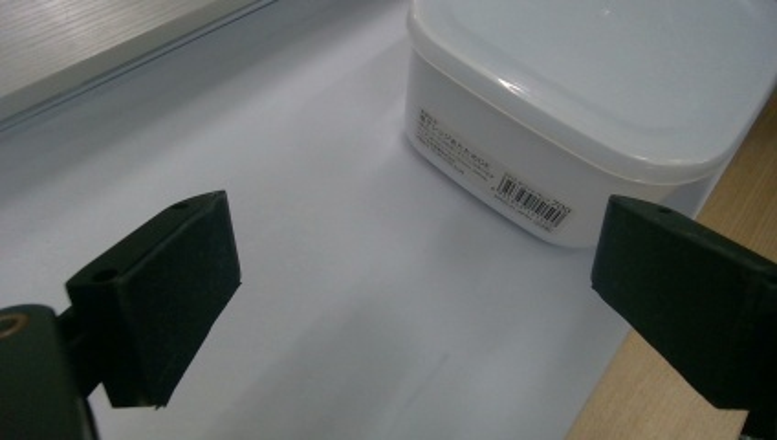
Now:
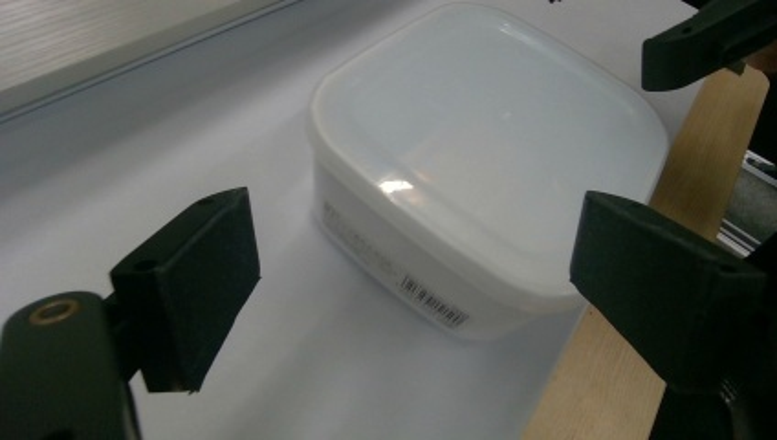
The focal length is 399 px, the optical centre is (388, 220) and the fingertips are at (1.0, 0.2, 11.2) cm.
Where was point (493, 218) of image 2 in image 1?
[601, 96]
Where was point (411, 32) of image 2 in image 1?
out of view
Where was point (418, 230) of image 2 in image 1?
[524, 109]
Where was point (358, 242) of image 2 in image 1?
[454, 148]
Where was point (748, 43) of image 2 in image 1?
out of view
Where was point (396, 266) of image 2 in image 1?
[495, 165]
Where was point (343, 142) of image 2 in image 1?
[446, 33]
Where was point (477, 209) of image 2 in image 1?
[583, 89]
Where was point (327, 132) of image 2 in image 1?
[430, 25]
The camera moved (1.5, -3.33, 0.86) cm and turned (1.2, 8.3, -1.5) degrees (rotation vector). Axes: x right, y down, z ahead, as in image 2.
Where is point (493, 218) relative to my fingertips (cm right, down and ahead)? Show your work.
Same point in image 1: (601, 96)
Lens distortion: small
Corrected for the turn = (601, 96) rotated by (-1.2, -8.3, 1.5) degrees = (533, 117)
Disparity in y = 117 - 218 = -101 px
Pixels from centre = 117 - 220 = -103 px
Depth = (focal length * move down - pixels from centre * move ahead) / disparity = (399 * (-3.33) - (-103) * 0.86) / (-101) = (-1328.67 - (-88.58)) / (-101) = -1240.09 / (-101) = 12.3 cm
Right of the camera = (x - centre x) * depth / focal length = (493 - 388) * 12.3 / 399 = 3.2 cm
Down from the camera = (y - centre y) * depth / focal length = (218 - 220) * 12.3 / 399 = -0.1 cm
Offset = (right, down, depth) - fingertips = (3.2, -0.1, 12.3) - (1.0, 0.2, 11.2) = (2.2, -0.3, 1.1) cm
If I closed now, would that point be between the fingertips? maybe
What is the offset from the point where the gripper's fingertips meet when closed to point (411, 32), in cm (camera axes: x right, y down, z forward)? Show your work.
Same point in image 1: out of view, so can't triangulate
Estimated depth ≈ 15.8 cm
Right of the camera = (x - centre x) * depth / focal length = (411 - 388) * 15.8 / 399 = 0.9 cm
Down from the camera = (y - centre y) * depth / focal length = (32 - 220) * 15.8 / 399 = -7.4 cm
Offset = (right, down, depth) - fingertips = (0.9, -7.4, 15.8) - (1.0, 0.2, 11.2) = (-0.1, -7.6, 4.6) cm
If I closed now, would that point be between the fingertips? no
